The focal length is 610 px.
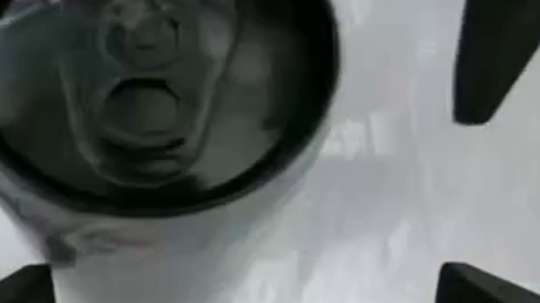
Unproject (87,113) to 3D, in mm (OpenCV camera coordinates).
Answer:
(-26, -5, 84)

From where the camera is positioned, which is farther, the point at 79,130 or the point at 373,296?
the point at 373,296

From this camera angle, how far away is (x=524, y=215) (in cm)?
26.9

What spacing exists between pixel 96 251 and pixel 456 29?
0.26 metres

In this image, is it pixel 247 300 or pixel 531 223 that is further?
pixel 531 223

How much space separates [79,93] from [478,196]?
21.9 cm

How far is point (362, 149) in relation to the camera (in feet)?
0.89

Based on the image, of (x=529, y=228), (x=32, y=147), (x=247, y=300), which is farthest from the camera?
(x=529, y=228)

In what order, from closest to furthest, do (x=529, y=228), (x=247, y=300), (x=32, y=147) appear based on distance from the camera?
(x=32, y=147) < (x=247, y=300) < (x=529, y=228)

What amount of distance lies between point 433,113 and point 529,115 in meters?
0.04

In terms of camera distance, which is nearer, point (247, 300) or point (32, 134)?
point (32, 134)

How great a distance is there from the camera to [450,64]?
0.30 meters

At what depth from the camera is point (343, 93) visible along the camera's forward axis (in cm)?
28.3

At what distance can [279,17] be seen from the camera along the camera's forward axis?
99 millimetres

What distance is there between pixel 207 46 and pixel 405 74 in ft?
0.70

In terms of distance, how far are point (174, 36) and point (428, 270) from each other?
0.19 meters

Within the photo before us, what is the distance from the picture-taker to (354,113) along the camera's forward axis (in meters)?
0.28

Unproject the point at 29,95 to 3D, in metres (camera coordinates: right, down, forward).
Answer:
(-0.035, -0.008, 0.085)

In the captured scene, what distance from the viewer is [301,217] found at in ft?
0.83

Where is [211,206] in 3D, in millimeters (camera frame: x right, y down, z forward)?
(-8, 7, 81)

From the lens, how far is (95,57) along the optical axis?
8.8cm

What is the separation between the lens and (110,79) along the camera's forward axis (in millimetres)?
86

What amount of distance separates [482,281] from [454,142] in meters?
0.19
